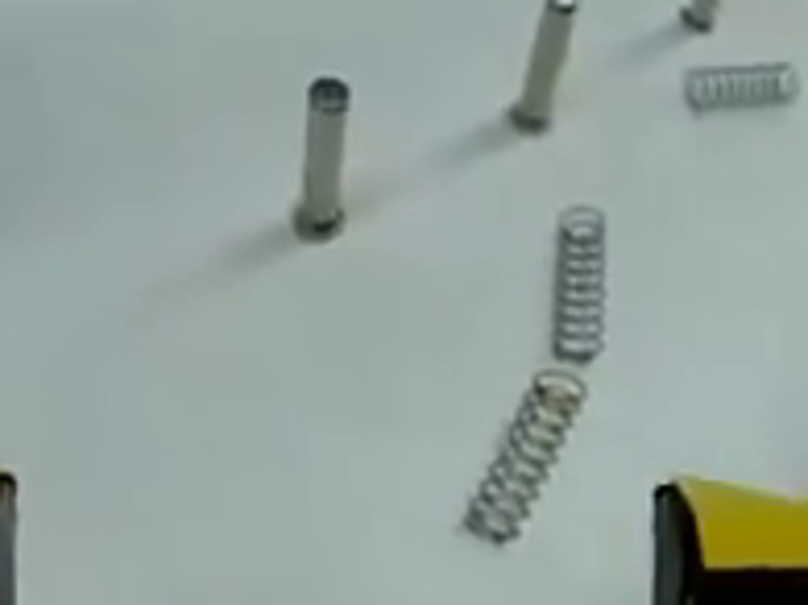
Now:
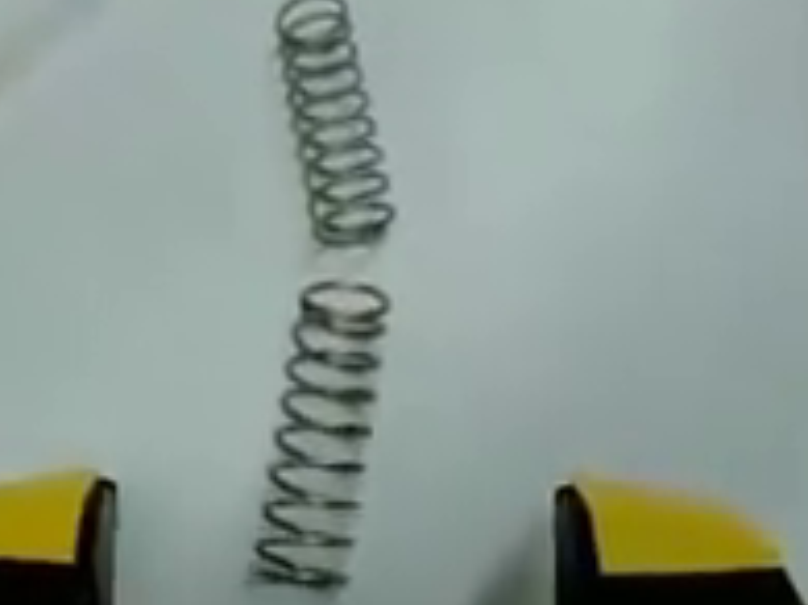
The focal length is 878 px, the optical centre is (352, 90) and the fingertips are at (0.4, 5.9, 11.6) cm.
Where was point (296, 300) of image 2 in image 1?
[528, 383]
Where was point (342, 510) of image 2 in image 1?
[523, 503]
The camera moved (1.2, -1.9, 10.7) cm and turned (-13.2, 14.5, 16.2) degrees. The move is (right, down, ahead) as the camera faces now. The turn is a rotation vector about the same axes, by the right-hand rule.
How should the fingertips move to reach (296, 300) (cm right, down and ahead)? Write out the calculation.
Match in image 1: (528, 383)
Lens distortion: too large to triangulate
Depth by eye ≈ 15.4 cm
Right of the camera = (x − centre x) × depth / focal length = (296 − 352) × 15.4 / 878 = -1.0 cm
Down from the camera = (y − centre y) × depth / focal length = (300 − 90) × 15.4 / 878 = 3.7 cm
From the fingertips = (right, down, depth) − fingertips = (-1.0, 3.7, 15.4) − (0.4, 5.9, 11.6) = (-1.4, -2.2, 3.8) cm
Between the fingers? no
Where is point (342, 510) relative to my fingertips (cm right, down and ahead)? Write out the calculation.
Match in image 1: (523, 503)
Lens distortion: noticeable, but triangulation still works here
Without the rotation = (523, 503) rotated by (13.2, -14.5, -16.2) degrees = (367, 243)
Disparity in y = 243 − 510 = -267 px
Pixels from centre = 243 − 90 = 153 px
Depth = (focal length × move down − pixels from centre × move ahead) / disparity = (878 × (-1.9) − 153 × 10.7) / (-267) = (-1668.2 − 1637.1) / (-267) = -3305.3 / (-267) = 12.4 cm
Right of the camera ≈ -0.1 cm
Down from the camera ≈ 6.5 cm
From the fingertips = (right, down, depth) − fingertips = (-0.1, 6.5, 12.4) − (0.4, 5.9, 11.6) = (-0.5, 0.6, 0.8) cm
Between the fingers? maybe
